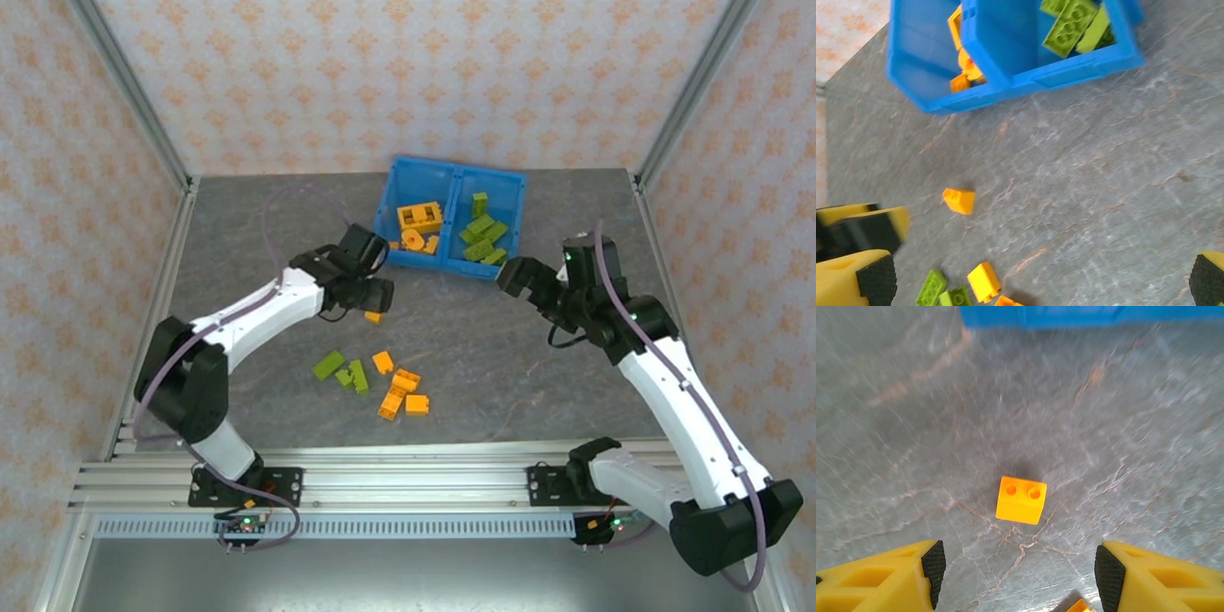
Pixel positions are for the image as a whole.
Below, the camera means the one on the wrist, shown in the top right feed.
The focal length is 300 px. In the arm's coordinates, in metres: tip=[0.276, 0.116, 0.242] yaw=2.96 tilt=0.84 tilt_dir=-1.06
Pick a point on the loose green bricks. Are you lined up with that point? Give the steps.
Loose green bricks: pixel (946, 303)
Where the gripper would land if it went straight down: (1183, 219)
Gap right in the image ≈ -0.288 m
Gap up in the image ≈ -0.116 m
Image right, in the arm's axes = (cos(yaw), sin(yaw)) = (cos(2.96), sin(2.96)) = (-0.984, 0.181)
Image up, in the arm's axes = (-sin(yaw), cos(yaw)) = (-0.181, -0.984)
Move = gap right × image right + gap up × image up = -0.288 × (-0.984, 0.181) + (-0.116) × (-0.181, -0.984) = (0.304, 0.062) m
Goal = tip + move = (0.276, 0.116) + (0.304, 0.062) = (0.580, 0.178) m
Length of the move = √(0.304² + 0.062²) = 0.310 m
Lined up (within 0.02 m)? 0.310 ≥ 0.02, so no
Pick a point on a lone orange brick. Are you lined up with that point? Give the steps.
Lone orange brick: pixel (959, 200)
Where the gripper would land if it went straight down: (1183, 219)
Gap right in the image ≈ -0.272 m
Gap up in the image ≈ 0.018 m
Image right, in the arm's axes = (cos(yaw), sin(yaw)) = (cos(2.96), sin(2.96)) = (-0.984, 0.181)
Image up, in the arm's axes = (-sin(yaw), cos(yaw)) = (-0.181, -0.984)
Move = gap right × image right + gap up × image up = -0.272 × (-0.984, 0.181) + 0.018 × (-0.181, -0.984) = (0.264, -0.067) m
Goal = tip + move = (0.276, 0.116) + (0.264, -0.067) = (0.540, 0.049) m
Length of the move = √(0.264² + (-0.067)²) = 0.272 m
Lined up (within 0.02 m)? 0.272 ≥ 0.02, so no
